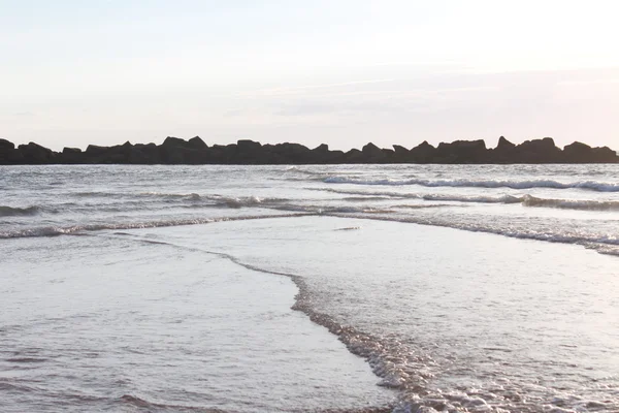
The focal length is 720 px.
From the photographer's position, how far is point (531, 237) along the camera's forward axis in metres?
11.8

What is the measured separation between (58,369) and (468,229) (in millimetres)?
10072

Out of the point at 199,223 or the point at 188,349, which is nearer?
the point at 188,349

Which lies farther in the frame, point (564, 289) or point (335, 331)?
point (564, 289)

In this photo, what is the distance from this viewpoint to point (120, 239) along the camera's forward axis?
12.9 m

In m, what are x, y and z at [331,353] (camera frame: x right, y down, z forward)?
(0.15, 1.01, 4.94)

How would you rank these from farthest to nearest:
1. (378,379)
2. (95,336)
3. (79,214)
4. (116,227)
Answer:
1. (79,214)
2. (116,227)
3. (95,336)
4. (378,379)

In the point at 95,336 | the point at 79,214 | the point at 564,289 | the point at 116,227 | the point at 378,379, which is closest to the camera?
the point at 378,379

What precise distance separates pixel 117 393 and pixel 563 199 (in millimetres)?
19118

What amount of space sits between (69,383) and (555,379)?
287 centimetres

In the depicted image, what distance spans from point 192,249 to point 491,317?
625cm

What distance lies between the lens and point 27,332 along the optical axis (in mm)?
5566

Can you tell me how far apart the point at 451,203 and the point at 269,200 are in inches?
234

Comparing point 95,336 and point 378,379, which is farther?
point 95,336

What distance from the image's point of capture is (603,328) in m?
5.38

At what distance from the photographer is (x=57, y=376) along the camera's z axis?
4430 mm

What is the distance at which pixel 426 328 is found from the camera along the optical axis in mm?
5480

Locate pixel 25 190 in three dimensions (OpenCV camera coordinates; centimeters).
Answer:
(-1152, -65, 2912)

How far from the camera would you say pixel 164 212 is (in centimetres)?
1948

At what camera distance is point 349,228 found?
1421 centimetres

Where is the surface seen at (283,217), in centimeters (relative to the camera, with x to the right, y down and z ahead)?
(-64, 26, 1755)

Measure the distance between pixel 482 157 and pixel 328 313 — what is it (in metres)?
74.3

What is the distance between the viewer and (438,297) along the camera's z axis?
670cm
